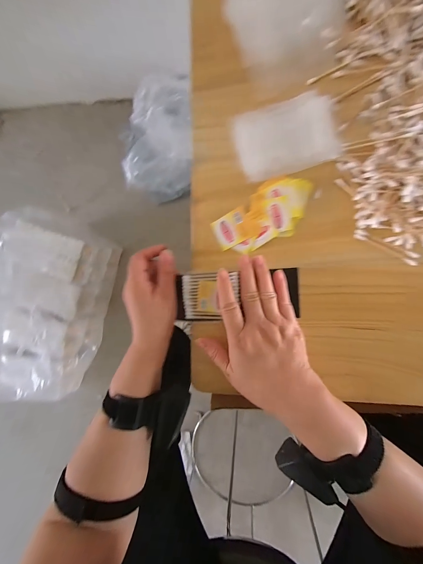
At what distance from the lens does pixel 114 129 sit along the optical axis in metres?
0.930

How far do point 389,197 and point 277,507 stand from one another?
100.2 cm

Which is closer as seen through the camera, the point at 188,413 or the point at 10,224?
the point at 10,224

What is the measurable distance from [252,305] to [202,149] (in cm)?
20.7

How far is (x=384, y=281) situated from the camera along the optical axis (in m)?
0.306

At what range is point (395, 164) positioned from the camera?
25.7cm

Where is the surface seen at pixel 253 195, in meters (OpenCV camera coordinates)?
(0.051, -0.106, 0.305)

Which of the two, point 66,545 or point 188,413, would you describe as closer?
point 66,545

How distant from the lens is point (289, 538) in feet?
2.566

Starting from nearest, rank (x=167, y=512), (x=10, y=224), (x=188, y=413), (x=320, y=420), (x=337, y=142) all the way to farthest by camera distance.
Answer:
(x=320, y=420) → (x=337, y=142) → (x=167, y=512) → (x=10, y=224) → (x=188, y=413)

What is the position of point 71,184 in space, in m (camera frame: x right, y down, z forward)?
(-0.525, -0.365, 0.934)

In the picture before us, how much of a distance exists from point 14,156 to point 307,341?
138.2 cm

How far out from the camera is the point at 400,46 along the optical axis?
0.903 feet

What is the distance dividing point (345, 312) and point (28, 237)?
2.387 feet

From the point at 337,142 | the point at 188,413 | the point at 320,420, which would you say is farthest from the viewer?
the point at 188,413

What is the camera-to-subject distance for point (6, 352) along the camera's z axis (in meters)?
0.727

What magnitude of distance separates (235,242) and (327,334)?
0.185m

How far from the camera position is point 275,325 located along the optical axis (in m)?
0.276

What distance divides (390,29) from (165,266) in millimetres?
369

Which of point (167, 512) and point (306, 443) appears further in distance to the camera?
point (167, 512)

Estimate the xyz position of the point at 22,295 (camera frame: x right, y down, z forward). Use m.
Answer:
(-0.538, 0.038, 0.706)

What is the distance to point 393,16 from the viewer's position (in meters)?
0.273

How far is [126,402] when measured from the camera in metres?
0.287
